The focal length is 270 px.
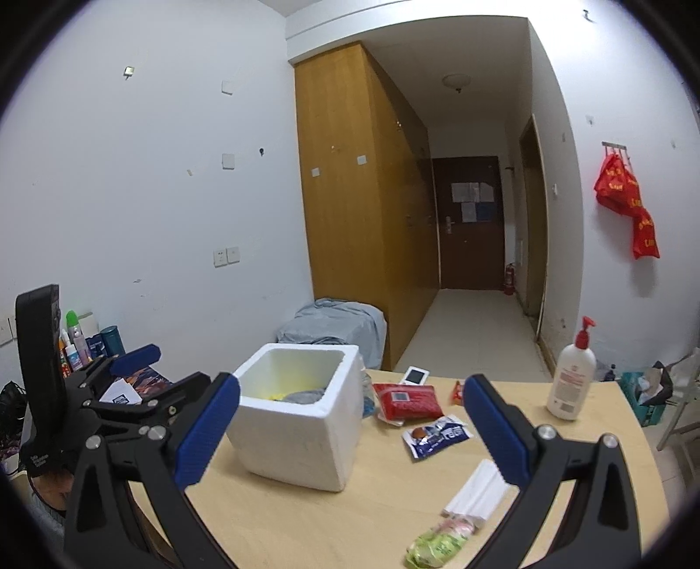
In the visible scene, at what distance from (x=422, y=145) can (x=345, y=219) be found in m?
2.175

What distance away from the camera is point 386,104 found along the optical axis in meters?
1.744

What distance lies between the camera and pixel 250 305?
1.472 m

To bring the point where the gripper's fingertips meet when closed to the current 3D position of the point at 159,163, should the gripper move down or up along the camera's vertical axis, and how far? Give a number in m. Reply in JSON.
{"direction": "up", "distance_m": 0.638}

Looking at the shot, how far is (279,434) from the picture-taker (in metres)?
0.293

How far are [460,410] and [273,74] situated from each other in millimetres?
2193

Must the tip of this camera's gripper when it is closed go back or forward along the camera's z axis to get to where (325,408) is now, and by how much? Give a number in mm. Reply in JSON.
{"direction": "forward", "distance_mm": 150}

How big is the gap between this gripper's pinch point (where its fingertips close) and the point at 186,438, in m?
0.084

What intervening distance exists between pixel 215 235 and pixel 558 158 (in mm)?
2186

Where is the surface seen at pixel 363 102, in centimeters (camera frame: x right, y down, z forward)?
(8.4, -131.3, 145.5)

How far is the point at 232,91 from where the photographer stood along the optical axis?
1122mm

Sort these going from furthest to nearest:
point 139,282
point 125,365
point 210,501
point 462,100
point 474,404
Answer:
1. point 462,100
2. point 139,282
3. point 210,501
4. point 125,365
5. point 474,404

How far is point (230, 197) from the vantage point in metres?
1.274

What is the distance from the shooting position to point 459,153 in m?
3.357

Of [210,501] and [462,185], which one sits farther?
[462,185]

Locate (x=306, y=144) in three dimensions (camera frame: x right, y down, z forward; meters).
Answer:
(-0.325, -1.125, 1.716)

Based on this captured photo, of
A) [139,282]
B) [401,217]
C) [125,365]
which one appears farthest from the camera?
[401,217]

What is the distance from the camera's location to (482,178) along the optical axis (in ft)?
10.902

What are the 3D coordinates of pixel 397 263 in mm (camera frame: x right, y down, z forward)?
(350, -257, 1989)

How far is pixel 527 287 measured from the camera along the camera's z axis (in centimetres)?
252.7

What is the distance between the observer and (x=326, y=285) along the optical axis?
77.83 inches

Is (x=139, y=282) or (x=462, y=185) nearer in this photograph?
(x=139, y=282)

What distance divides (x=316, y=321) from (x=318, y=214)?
75.8cm

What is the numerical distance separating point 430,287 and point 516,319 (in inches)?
45.17

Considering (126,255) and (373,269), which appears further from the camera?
(373,269)

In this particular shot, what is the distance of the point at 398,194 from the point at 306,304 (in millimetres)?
1120

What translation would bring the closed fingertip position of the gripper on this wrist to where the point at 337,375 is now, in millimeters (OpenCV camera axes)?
(-19, 67, 218)
